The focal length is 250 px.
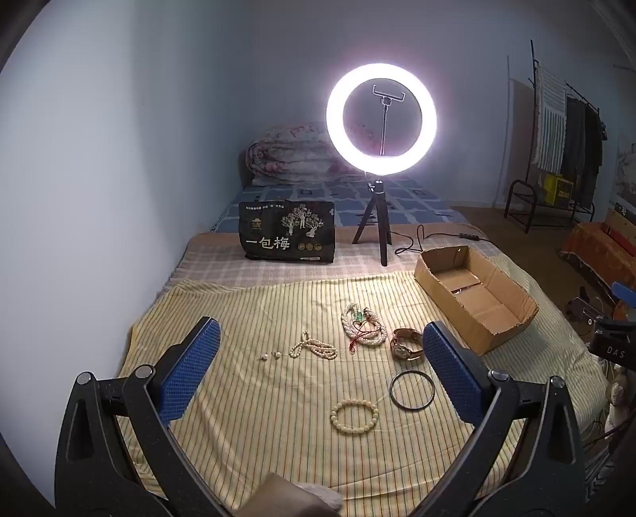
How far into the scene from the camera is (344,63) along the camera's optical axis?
4.304 feet

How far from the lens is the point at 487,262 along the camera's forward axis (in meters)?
0.469

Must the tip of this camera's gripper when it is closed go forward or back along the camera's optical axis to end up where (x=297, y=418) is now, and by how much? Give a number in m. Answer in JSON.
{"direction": "forward", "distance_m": 0.140}

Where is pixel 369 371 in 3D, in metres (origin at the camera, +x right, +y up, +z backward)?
(0.077, -0.182, -0.333)

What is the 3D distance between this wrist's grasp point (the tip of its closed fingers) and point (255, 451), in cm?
24.9

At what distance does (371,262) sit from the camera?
0.596 meters

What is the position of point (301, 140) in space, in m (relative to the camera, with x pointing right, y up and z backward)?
(-0.086, 0.563, -1.158)

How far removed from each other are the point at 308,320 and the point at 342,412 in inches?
7.37

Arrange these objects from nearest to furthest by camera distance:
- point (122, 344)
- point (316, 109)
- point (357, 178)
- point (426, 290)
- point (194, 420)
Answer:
1. point (194, 420)
2. point (122, 344)
3. point (426, 290)
4. point (357, 178)
5. point (316, 109)

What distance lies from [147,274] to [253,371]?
32.7cm

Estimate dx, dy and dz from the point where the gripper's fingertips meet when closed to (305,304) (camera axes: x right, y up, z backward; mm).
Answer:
(-25, -69, -336)

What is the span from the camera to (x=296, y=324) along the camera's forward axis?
0.425 meters

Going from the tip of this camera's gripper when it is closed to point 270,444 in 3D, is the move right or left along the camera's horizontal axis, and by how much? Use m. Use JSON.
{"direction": "left", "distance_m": 0.061}

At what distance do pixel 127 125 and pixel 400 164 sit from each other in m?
0.610

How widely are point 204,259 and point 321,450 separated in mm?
544

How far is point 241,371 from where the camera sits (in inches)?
13.07

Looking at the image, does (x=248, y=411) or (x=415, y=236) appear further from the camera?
(x=415, y=236)

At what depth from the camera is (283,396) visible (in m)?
0.300

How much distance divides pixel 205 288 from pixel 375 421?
0.428m

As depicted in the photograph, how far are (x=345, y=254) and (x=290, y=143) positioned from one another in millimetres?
805

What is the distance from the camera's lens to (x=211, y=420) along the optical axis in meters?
0.252

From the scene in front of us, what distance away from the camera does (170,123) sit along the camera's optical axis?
1.640 ft

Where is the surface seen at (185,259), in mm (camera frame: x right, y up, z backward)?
(-365, -24, -603)

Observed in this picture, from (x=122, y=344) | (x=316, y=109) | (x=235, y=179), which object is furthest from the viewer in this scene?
(x=316, y=109)

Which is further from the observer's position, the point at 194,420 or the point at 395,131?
the point at 395,131

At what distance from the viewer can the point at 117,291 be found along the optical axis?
0.333m

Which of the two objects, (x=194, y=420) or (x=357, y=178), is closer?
(x=194, y=420)
